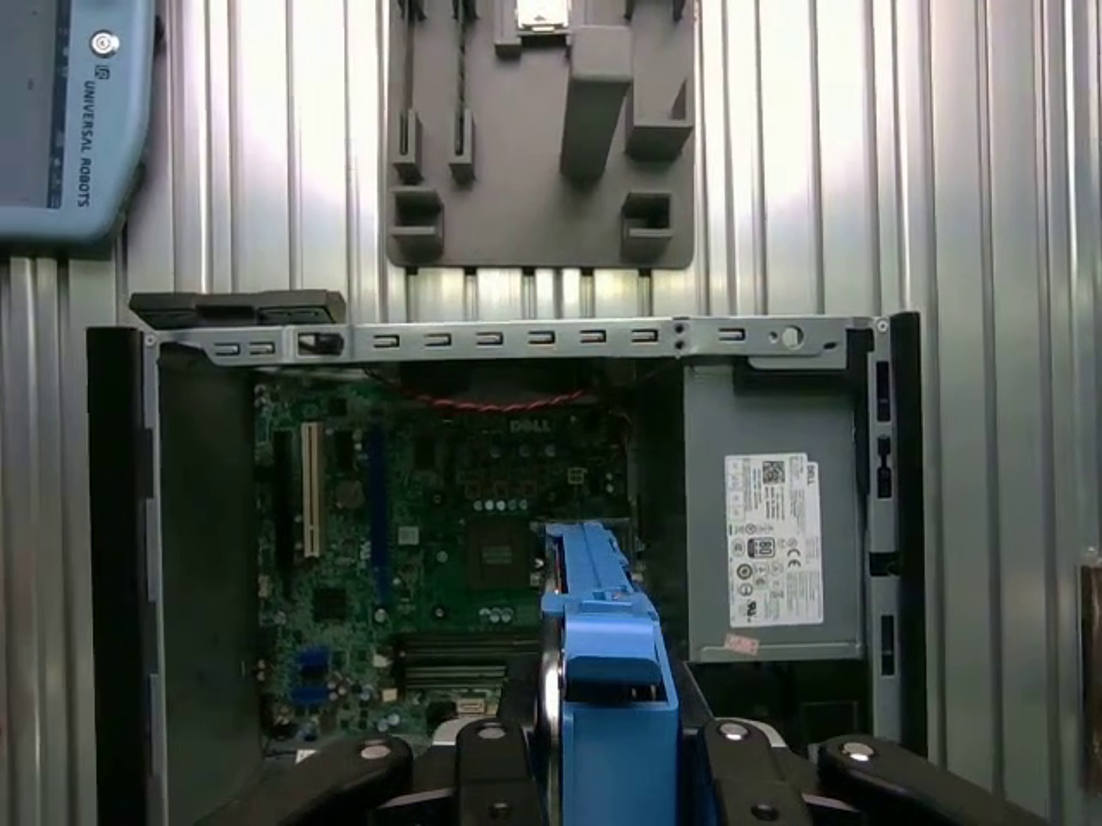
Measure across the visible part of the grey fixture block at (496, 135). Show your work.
Actual span ≈ 19.9 cm
Opposite edges: (388, 135), (694, 135)
Span in pixels = 694 − 388 = 306 px
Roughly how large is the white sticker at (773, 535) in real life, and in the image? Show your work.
Actual span ≈ 7.7 cm
Opposite edges: (770, 455), (777, 625)
Span in pixels = √((777 − 770)² + (625 − 455)²) = 170 px
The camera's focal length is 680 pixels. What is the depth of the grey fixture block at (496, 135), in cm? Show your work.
Distance = focal length × actual span ÷ span in pixels = 680 × 19.9 ÷ 306 = 44.2 cm
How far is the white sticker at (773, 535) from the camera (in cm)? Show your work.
Distance = focal length × actual span ÷ span in pixels = 680 × 7.7 ÷ 170 = 30.8 cm
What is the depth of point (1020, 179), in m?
0.472
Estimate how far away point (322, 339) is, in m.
0.289
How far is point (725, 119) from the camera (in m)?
0.469
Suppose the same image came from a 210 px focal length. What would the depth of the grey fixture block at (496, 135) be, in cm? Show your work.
Distance = focal length × actual span ÷ span in pixels = 210 × 19.9 ÷ 306 = 13.7 cm
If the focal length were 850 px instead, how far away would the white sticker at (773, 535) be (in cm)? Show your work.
Distance = focal length × actual span ÷ span in pixels = 850 × 7.7 ÷ 170 = 38.5 cm
